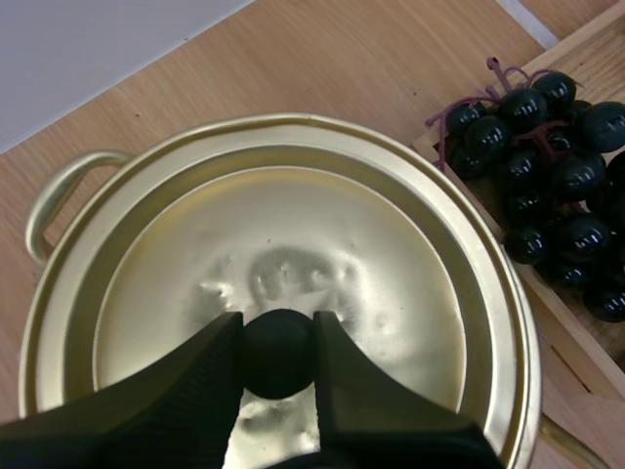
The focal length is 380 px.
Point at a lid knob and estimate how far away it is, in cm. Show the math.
Location: (279, 367)
Edges: (279, 309), (279, 399)
Span in pixels = 399 - 309 = 90 px
Physical span: about 2.7 cm
Depth = focal length * physical span / span in pixels = 380 * 2.7 / 90 = 11.4 cm
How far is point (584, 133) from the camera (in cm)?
16.0
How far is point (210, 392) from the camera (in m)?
0.092
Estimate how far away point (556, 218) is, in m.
0.170
